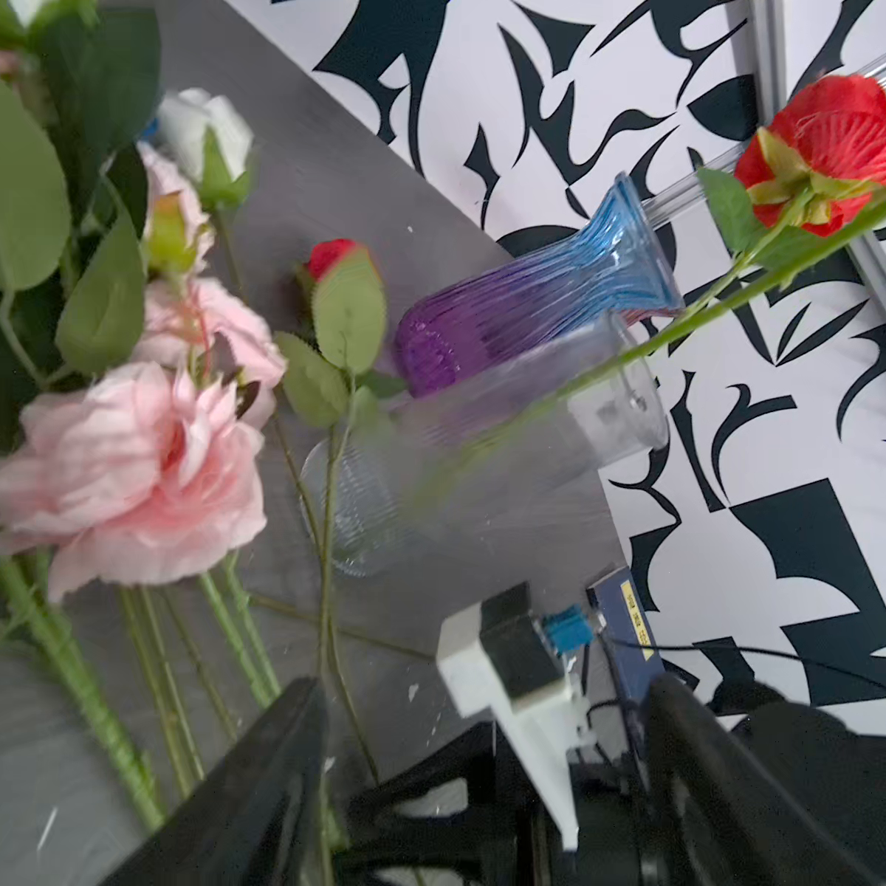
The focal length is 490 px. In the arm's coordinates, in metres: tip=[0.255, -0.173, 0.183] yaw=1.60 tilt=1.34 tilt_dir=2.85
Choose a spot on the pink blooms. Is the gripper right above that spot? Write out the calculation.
Pink blooms: pixel (136, 476)
Going straight down, the gripper lands at: (69, 796)
Error right in the picture ≈ -0.048 m (measured parallel to the ground, though from here the point appears right of the landing spot)
Error up in the picture ≈ 0.059 m
Picture right, in the arm's axes = (cos(yaw), sin(yaw)) = (cos(1.60), sin(1.60)) = (-0.029, 1.000)
Picture up, in the arm's axes = (-sin(yaw), cos(yaw)) = (-1.000, -0.029)
Move = error right · picture right + error up · picture up = -0.048 · (-0.029, 1.000) + 0.059 · (-1.000, -0.029) = (-0.058, -0.050) m
Target = tip + move = (0.255, -0.173) + (-0.058, -0.050) = (0.197, -0.223) m
Length of the move = √((-0.058)² + (-0.050)²) = 0.077 m
Lined up (within 0.02 m)? 0.077 ≥ 0.02, so no
